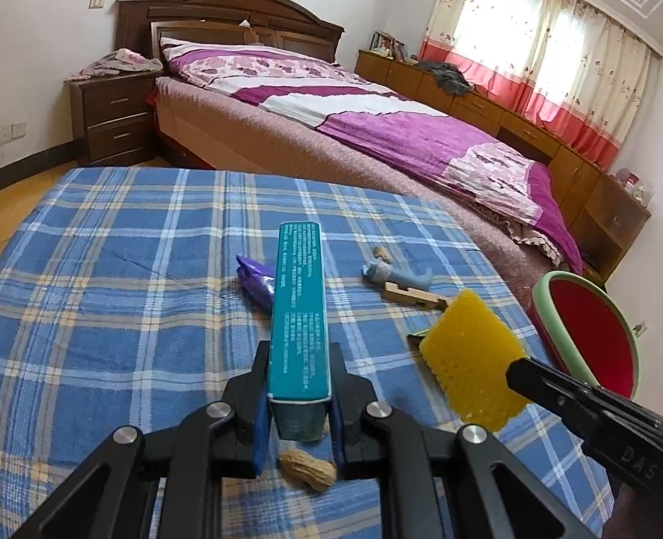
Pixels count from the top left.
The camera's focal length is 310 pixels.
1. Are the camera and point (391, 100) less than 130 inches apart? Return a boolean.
True
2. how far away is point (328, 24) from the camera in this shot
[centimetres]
221.2 centimetres.
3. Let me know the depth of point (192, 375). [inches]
6.8 inches.
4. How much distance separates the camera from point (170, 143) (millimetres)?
1326 millimetres.
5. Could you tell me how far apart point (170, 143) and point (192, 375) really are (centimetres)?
152.7 centimetres.
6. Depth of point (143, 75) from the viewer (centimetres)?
111.7 centimetres.
